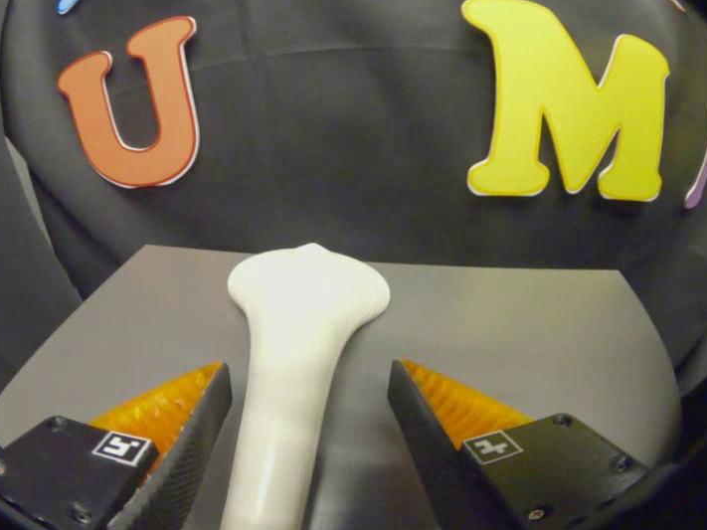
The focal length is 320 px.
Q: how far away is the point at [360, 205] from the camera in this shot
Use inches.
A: The depth is 16.6 inches.
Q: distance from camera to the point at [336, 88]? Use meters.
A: 0.322 meters or so.
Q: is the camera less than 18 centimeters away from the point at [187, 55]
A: nope
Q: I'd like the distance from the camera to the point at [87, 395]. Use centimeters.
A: Somewhere near 11.7 centimeters.
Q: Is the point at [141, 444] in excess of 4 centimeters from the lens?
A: yep
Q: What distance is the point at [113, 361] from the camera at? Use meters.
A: Looks like 0.142 meters.
